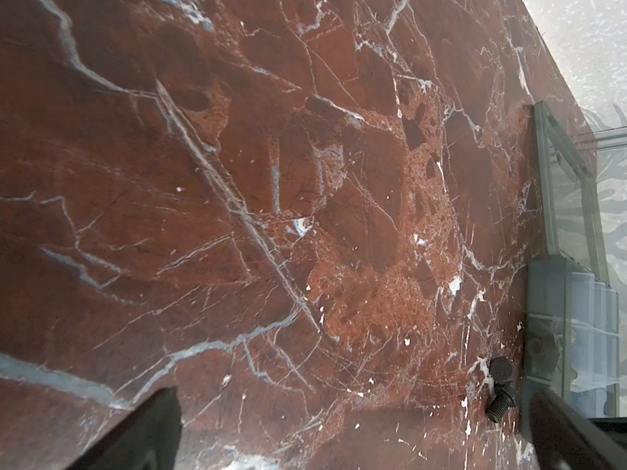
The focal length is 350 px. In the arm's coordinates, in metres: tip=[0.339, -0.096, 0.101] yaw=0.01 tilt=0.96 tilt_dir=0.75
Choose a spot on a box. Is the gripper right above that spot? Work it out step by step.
Box: at (546, 289)
Where the gripper would land: (216, 348)
Gap right in the picture: about 0.385 m
Gap up in the picture: about -0.003 m
Picture right, in the arm's axes = (cos(yaw), sin(yaw)) = (cos(0.01), sin(0.01)) = (1.000, 0.010)
Picture up, in the arm's axes = (-sin(yaw), cos(yaw)) = (-0.010, 1.000)
Move = gap right * picture right + gap up * picture up = 0.385 * (1.000, 0.010) + (-0.003) * (-0.010, 1.000) = (0.385, 0.001) m
Goal = tip + move = (0.339, -0.096) + (0.385, 0.001) = (0.724, -0.095) m
Length of the move = sqrt(0.385^2 + 0.001^2) = 0.385 m
Lined up (within 0.02 m)? 0.385 >= 0.02, so no
